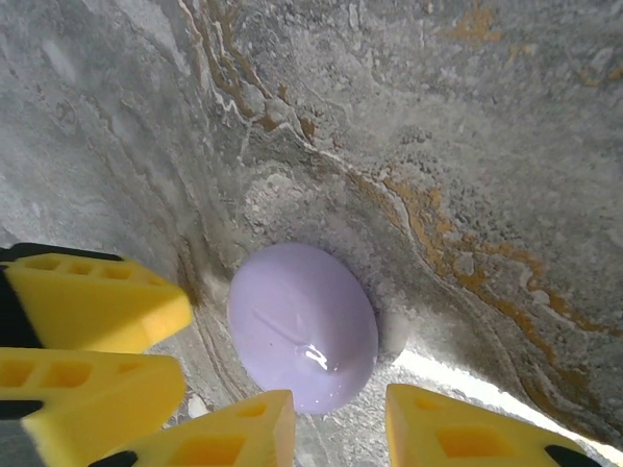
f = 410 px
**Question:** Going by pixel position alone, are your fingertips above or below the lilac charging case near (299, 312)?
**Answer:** below

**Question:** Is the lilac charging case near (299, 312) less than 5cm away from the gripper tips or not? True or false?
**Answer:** true

